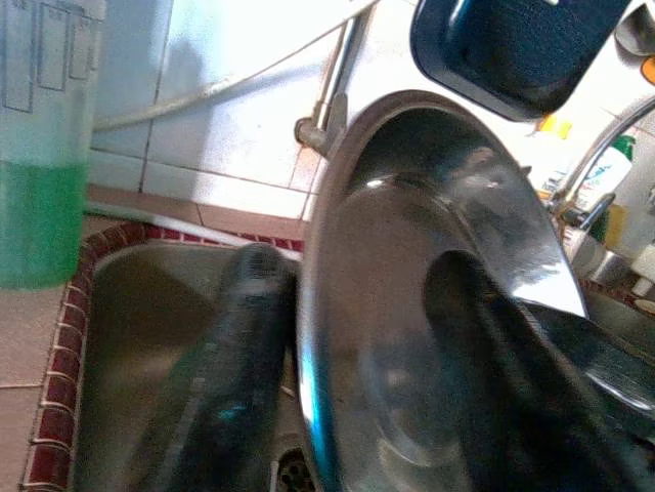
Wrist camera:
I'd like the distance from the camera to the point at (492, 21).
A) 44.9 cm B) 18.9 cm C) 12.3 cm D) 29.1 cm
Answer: A)
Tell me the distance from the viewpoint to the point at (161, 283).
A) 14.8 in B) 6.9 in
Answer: A)
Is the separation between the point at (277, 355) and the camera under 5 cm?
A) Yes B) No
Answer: B)
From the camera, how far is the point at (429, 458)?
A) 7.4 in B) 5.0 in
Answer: B)
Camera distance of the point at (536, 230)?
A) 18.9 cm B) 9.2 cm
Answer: A)
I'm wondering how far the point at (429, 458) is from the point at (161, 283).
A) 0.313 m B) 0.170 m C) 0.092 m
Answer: A)
